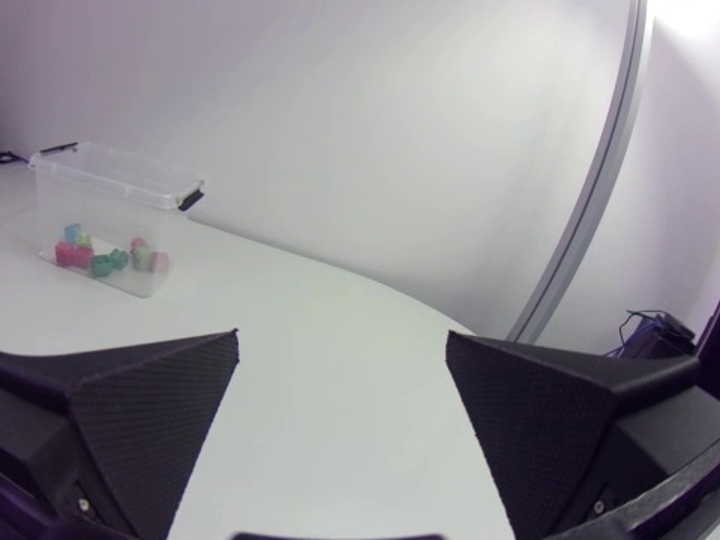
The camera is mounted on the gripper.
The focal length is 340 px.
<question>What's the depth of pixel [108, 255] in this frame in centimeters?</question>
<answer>40.9</answer>
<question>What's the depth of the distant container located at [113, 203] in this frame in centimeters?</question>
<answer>37.0</answer>
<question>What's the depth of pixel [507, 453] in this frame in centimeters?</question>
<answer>7.0</answer>
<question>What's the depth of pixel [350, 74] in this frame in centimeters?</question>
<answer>67.9</answer>
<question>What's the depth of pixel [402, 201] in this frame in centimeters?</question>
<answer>81.7</answer>
